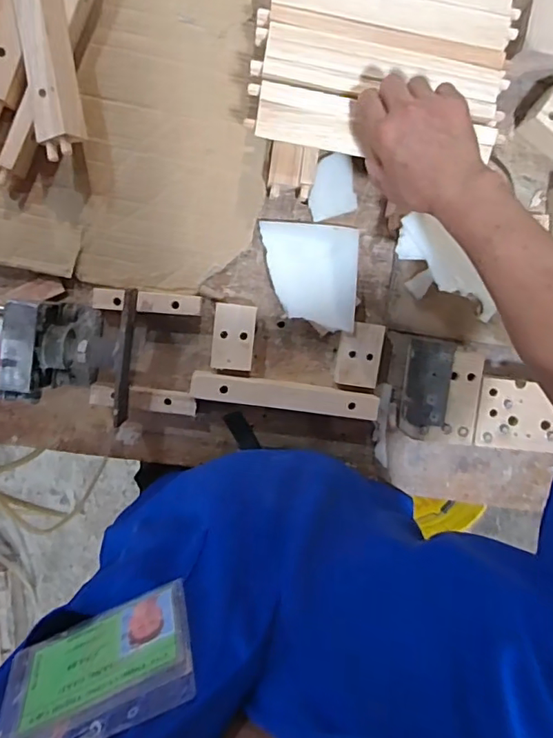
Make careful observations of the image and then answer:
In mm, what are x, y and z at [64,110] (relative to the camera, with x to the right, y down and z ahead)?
(-221, -269, 554)

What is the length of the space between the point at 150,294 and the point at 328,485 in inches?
11.90

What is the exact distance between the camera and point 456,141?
1.545 feet

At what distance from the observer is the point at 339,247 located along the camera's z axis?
62.8 cm

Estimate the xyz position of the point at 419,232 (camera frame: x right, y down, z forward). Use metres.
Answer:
(0.155, -0.149, 0.577)

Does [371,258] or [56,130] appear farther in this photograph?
[371,258]

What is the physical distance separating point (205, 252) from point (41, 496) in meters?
1.180

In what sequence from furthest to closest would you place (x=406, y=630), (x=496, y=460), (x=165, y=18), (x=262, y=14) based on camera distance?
(x=496, y=460) → (x=165, y=18) → (x=262, y=14) → (x=406, y=630)

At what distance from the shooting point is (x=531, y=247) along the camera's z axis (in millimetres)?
433

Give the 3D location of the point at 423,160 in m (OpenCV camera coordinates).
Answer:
(0.131, -0.186, 0.476)

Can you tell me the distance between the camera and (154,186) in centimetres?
63.5

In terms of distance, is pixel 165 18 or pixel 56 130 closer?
pixel 56 130

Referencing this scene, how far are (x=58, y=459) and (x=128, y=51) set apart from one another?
1.223m

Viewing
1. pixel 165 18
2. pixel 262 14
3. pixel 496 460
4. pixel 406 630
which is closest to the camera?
pixel 406 630

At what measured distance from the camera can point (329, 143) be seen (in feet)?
1.828

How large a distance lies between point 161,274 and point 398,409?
336 mm

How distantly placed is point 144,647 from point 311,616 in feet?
0.296

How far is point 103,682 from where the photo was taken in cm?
27.2

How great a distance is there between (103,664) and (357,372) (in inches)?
16.78

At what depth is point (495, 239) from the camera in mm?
447

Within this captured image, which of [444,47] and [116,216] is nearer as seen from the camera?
[444,47]

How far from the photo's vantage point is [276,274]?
2.077 ft

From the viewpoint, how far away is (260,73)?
55.4 cm
